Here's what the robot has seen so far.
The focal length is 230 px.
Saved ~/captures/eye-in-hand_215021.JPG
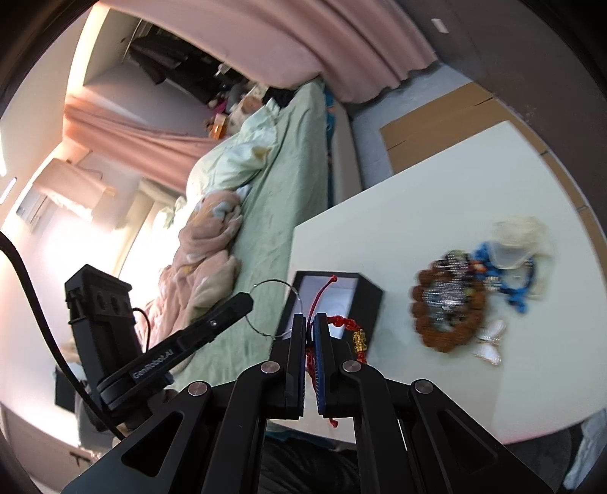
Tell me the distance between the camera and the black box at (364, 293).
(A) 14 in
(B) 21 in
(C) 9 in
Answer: C
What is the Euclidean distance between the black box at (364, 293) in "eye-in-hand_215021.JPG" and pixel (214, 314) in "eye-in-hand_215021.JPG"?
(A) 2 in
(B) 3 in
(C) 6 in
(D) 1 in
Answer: C
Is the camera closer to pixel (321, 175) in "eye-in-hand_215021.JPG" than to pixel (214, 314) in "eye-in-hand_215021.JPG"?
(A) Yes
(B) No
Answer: B
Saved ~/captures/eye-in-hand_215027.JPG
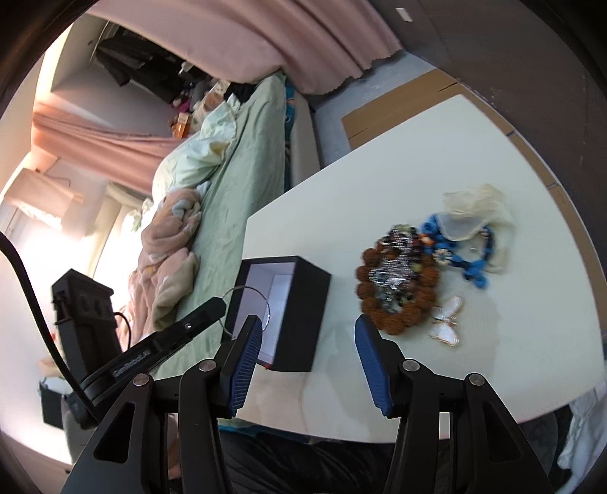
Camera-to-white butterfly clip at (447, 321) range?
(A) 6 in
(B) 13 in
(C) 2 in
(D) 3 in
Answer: A
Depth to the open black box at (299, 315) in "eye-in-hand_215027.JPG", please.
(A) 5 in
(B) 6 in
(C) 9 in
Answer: C
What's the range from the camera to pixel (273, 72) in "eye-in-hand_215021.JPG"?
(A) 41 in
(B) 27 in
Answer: A
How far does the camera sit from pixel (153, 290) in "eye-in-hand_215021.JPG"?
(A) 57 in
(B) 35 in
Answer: A
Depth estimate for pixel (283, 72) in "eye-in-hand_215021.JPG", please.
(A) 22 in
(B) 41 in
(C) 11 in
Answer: B
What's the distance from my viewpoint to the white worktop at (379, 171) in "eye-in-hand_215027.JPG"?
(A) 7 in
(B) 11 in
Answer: B
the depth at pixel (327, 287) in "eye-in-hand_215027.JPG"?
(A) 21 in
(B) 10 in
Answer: B
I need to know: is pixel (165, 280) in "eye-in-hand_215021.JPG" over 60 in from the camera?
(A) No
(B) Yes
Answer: A
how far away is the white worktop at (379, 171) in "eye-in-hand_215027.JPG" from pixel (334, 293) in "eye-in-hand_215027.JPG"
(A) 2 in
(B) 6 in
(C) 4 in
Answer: B
